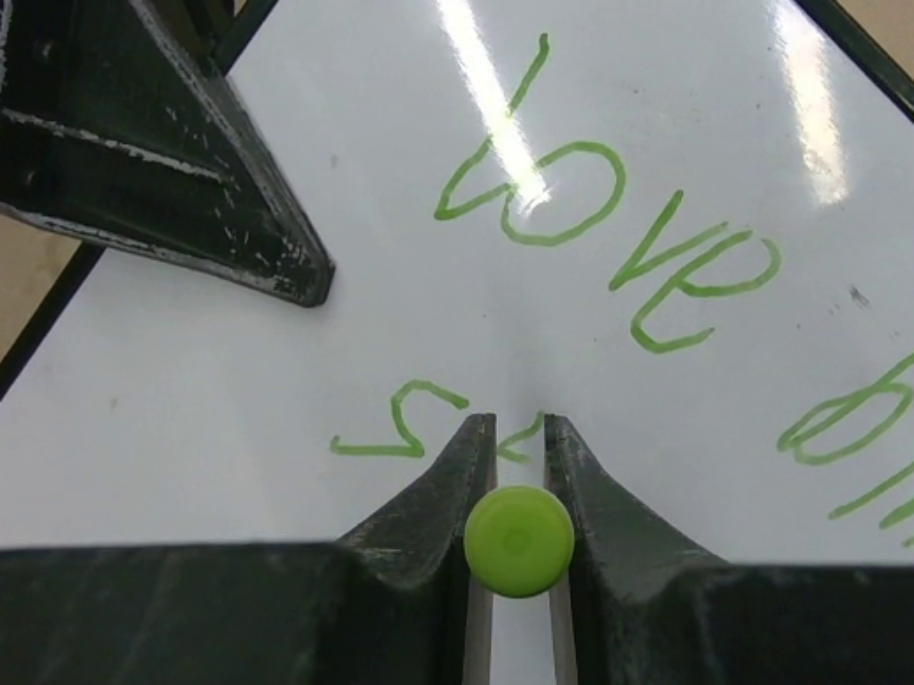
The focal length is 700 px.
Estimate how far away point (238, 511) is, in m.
0.200
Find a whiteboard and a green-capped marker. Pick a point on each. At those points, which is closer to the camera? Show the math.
Whiteboard: at (773, 344), depth ≈ 17.1 cm
Green-capped marker: at (520, 529), depth ≈ 8.6 cm
Compare the depths: 8.6 < 17.1
Answer: green-capped marker
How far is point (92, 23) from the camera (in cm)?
16.9
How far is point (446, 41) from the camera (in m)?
0.168
